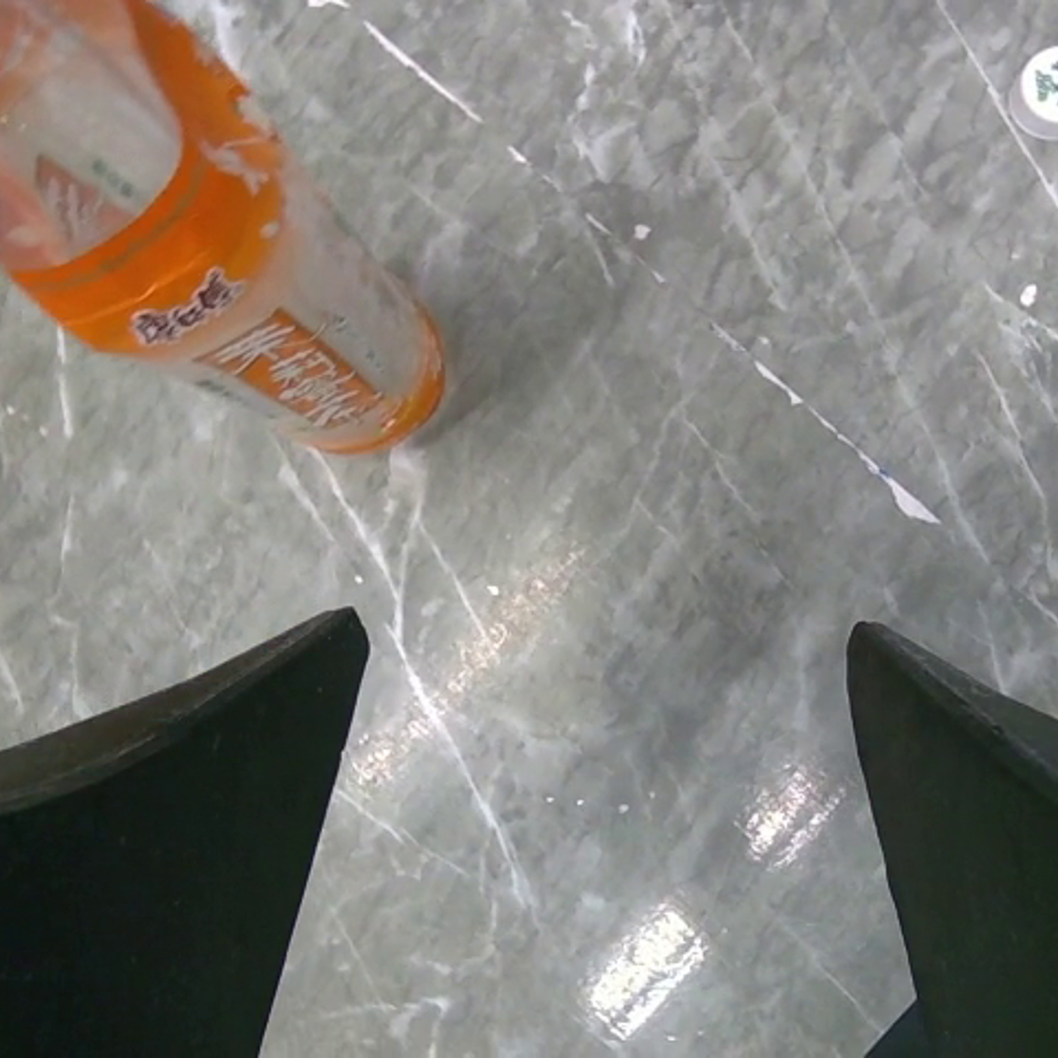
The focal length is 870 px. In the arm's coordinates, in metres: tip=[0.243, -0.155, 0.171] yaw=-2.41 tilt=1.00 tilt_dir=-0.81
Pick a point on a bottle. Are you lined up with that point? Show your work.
Bottle: at (126, 181)
Spot straight below the gripper: (645, 637)
Offset right in the image ≈ -0.076 m
Offset up in the image ≈ 0.072 m
Image right, in the arm's axes = (cos(yaw), sin(yaw)) = (cos(-2.41), sin(-2.41)) = (-0.744, -0.668)
Image up, in the arm's axes = (-sin(yaw), cos(yaw)) = (0.668, -0.744)
Move = offset right × image right + offset up × image up = -0.076 × (-0.744, -0.668) + 0.072 × (0.668, -0.744) = (0.105, -0.003) m
New position = tip + move = (0.243, -0.155) + (0.105, -0.003) = (0.348, -0.158) m
Length of the move = √(0.105² + (-0.003)²) = 0.105 m
Lined up (within 0.02 m)? 0.105 ≥ 0.02, so no
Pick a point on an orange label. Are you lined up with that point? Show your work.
Orange label: at (278, 358)
Spot straight below the gripper: (645, 637)
Offset right in the image ≈ -0.081 m
Offset up in the image ≈ 0.064 m
Image right, in the arm's axes = (cos(yaw), sin(yaw)) = (cos(-2.41), sin(-2.41)) = (-0.744, -0.668)
Image up, in the arm's axes = (-sin(yaw), cos(yaw)) = (0.668, -0.744)
Move = offset right × image right + offset up × image up = -0.081 × (-0.744, -0.668) + 0.064 × (0.668, -0.744) = (0.103, 0.006) m
New position = tip + move = (0.243, -0.155) + (0.103, 0.006) = (0.346, -0.149) m
Length of the move = √(0.103² + 0.006²) = 0.103 m
Lined up (within 0.02 m)? 0.103 ≥ 0.02, so no
